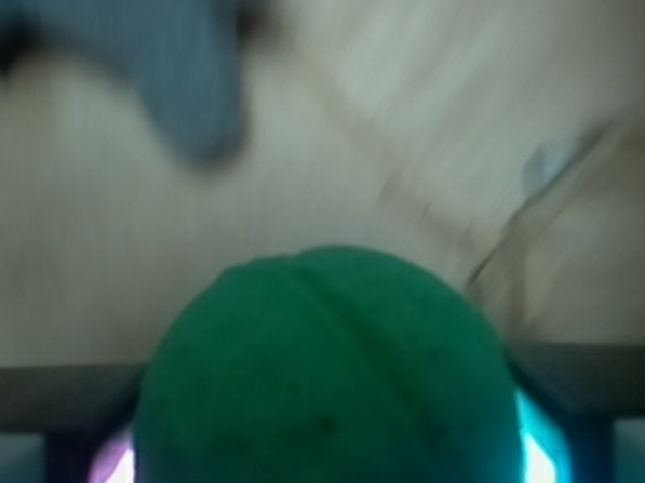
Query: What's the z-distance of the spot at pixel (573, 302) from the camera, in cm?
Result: 11.7 cm
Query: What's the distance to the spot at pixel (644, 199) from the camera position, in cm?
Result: 11.4 cm
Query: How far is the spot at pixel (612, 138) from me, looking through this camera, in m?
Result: 0.113 m
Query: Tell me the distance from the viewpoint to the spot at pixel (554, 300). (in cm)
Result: 11.7 cm
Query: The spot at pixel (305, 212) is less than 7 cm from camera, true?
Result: No
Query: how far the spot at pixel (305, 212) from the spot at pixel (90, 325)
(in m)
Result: 0.054 m
